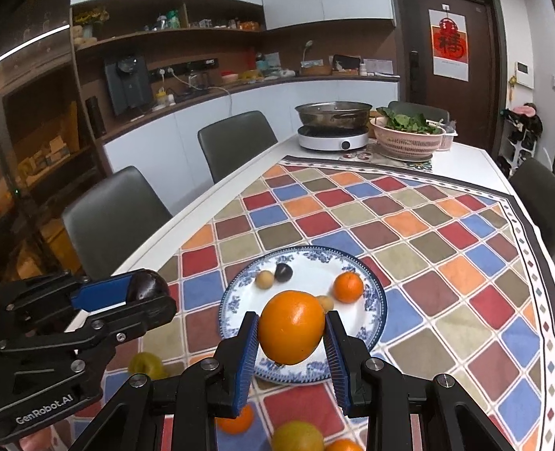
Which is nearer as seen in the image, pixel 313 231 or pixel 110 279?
pixel 110 279

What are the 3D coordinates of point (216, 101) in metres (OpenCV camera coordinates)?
(-0.344, -0.705, 1.228)

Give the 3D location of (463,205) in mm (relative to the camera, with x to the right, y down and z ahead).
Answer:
(421, -58, 439)

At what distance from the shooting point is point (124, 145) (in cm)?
83.5

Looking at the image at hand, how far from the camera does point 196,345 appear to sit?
0.912 feet

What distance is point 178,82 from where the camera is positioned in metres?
1.34

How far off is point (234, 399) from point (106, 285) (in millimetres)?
114

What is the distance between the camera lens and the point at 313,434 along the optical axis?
0.15m

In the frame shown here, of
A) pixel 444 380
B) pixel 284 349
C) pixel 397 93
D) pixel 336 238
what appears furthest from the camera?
pixel 397 93

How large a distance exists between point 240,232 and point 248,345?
38.8cm

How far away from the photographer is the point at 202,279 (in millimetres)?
378

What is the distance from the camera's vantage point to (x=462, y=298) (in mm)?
261

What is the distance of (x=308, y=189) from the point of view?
574 mm

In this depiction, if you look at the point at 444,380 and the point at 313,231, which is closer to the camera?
the point at 444,380

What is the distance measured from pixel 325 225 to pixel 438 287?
226 millimetres

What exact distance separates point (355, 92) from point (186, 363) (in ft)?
6.37

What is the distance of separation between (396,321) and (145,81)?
1595mm

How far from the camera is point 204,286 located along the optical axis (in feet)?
1.20

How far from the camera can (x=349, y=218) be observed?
453 millimetres

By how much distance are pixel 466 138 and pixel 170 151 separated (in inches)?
91.69

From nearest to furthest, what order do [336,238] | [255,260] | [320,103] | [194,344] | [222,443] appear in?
1. [222,443]
2. [194,344]
3. [255,260]
4. [336,238]
5. [320,103]

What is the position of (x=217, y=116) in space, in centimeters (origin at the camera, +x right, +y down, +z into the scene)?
(-34.0, -61.4, 125.4)

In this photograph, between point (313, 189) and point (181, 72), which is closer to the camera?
point (313, 189)
